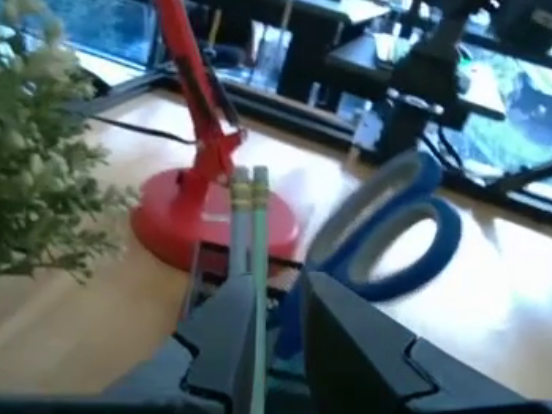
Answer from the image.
Between the surface at <83, 163> and the surface at <285, 60>, how much farther out is the latter? Tell me briefly.
Answer:
The surface at <285, 60> is 85.0 cm farther back.
What is the distance between the camera and the surface at <377, 26>? Tell me briefly.
Answer:
It's about 135.7 cm away.
Checking: how far is the surface at <73, 302> from my camera right now? Tell me briefly.
Answer:
Approximately 32.1 cm.
How far does the surface at <193, 286> lie from the point of view of this shot? Tell me briefly.
Answer:
It's about 32.4 cm away.
